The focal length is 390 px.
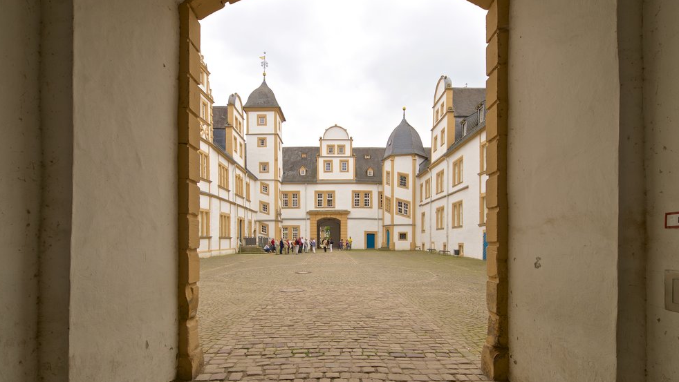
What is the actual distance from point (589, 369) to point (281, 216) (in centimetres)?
3917

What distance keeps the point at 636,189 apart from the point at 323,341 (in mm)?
4035

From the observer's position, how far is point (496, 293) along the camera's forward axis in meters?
3.99

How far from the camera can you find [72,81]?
246cm

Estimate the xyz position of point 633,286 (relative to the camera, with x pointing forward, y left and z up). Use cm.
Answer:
(244, -184, -60)

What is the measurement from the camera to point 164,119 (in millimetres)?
3776

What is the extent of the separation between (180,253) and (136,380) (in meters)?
1.20

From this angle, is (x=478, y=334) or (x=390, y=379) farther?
(x=478, y=334)

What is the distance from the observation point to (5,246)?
2163 millimetres

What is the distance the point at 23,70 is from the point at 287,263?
18.4 meters

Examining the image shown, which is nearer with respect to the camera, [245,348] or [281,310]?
[245,348]

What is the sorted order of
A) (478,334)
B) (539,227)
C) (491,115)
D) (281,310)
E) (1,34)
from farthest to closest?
1. (281,310)
2. (478,334)
3. (491,115)
4. (539,227)
5. (1,34)

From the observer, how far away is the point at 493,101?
4.24 metres

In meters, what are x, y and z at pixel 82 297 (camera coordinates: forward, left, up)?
(2.51, 1.69, -0.70)

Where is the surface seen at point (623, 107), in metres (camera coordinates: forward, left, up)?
(2.47, -1.79, 0.53)

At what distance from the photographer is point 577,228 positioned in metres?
2.91

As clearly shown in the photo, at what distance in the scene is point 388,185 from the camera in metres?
40.3

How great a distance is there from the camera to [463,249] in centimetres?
2512

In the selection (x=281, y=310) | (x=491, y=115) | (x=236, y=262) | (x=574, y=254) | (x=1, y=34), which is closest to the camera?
(x=1, y=34)

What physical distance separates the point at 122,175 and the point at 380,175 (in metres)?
42.9

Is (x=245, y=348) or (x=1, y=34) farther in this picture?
(x=245, y=348)

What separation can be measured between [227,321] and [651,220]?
5986 millimetres

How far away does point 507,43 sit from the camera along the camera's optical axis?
4.14 m
